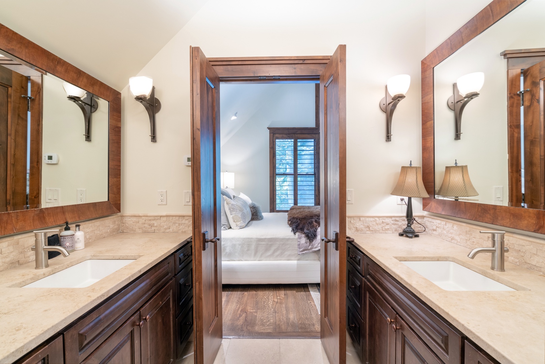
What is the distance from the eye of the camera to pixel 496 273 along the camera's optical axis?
1062 mm

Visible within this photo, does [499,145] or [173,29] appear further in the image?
[173,29]

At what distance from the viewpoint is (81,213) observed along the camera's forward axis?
157 cm

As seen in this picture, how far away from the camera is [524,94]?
1106 millimetres

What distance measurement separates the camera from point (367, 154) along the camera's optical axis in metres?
1.97

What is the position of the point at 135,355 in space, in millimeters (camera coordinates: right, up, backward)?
(-645, -820, -1101)

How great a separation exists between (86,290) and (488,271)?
5.73ft

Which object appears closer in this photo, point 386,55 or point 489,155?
point 489,155

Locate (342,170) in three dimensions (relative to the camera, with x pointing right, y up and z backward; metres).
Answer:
(0.40, 0.06, -1.34)

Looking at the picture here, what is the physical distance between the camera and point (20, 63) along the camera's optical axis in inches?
47.5

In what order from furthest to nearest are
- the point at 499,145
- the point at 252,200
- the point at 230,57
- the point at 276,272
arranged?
1. the point at 252,200
2. the point at 276,272
3. the point at 230,57
4. the point at 499,145

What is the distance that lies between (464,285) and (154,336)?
65.2 inches

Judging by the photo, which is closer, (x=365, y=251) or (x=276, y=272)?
(x=365, y=251)

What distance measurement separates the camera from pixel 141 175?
6.56 feet

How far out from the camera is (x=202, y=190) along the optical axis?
138 centimetres

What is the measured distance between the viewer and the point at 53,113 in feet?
4.53

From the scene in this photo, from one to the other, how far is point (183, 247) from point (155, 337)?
1.82ft

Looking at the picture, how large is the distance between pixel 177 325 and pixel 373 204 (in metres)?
1.71

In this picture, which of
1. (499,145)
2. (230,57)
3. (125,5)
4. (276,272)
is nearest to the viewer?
(499,145)

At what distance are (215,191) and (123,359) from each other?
101 cm

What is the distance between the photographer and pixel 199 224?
1349 mm

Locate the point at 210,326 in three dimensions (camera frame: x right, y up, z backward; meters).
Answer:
(-0.42, -0.96, -1.56)

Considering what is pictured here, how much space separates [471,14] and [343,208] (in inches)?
60.6
